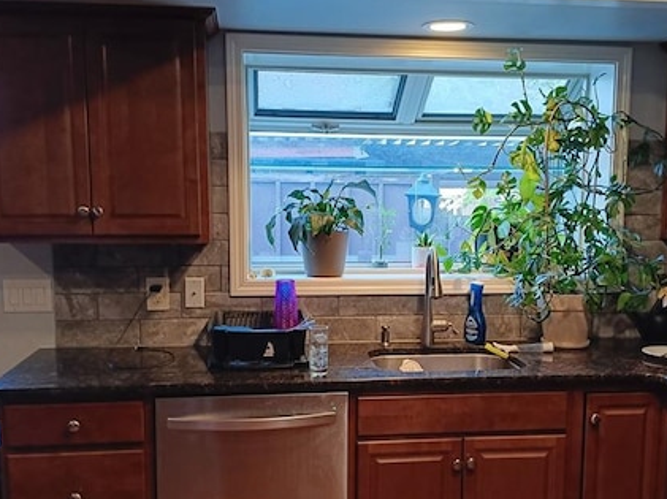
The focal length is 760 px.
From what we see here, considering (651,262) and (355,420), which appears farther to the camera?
(651,262)

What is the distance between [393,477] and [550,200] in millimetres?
1213

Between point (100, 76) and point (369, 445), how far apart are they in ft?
4.92

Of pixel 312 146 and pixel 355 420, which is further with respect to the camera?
pixel 312 146

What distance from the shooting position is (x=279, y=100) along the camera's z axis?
10.6 ft

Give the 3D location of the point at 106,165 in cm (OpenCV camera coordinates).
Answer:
(-76, -28, 260)

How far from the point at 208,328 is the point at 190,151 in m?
0.72

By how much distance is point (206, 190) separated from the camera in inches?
105

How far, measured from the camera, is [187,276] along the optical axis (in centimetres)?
295

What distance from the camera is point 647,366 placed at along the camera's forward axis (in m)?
2.59

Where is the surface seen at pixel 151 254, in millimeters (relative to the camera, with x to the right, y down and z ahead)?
(-690, 20, 2920)

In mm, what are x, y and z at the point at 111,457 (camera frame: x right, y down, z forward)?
(-692, 649, 2366)

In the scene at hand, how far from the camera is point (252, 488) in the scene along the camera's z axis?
94.8 inches

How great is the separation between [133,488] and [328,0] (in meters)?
1.66

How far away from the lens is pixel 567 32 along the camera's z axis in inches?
114

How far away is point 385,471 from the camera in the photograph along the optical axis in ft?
8.05

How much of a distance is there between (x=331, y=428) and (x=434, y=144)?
58.2 inches

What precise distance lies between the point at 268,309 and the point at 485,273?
931 millimetres

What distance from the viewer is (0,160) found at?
101 inches

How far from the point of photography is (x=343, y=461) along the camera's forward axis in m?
2.43
